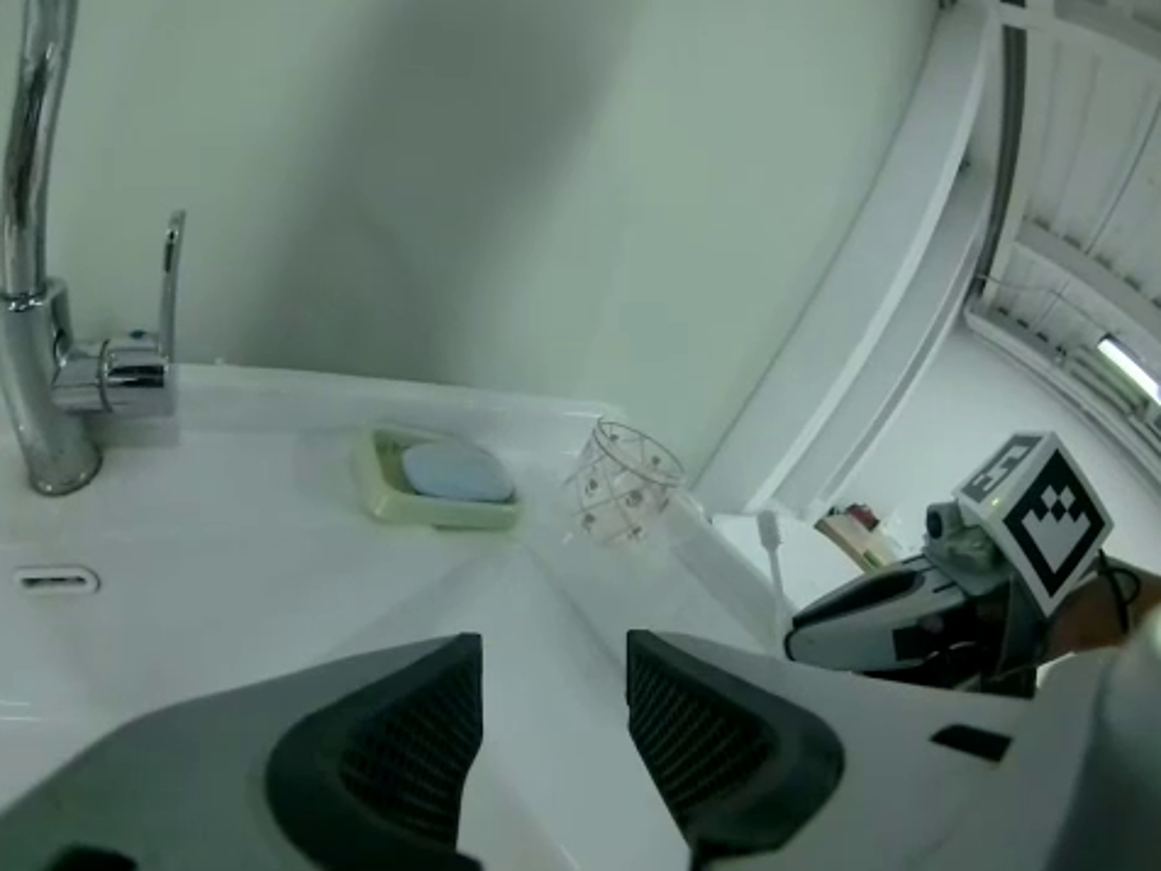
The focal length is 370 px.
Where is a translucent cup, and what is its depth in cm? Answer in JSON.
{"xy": [625, 479], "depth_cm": 29.2}
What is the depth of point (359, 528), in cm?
20.8
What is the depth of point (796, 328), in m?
0.874
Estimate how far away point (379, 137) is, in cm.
24.9
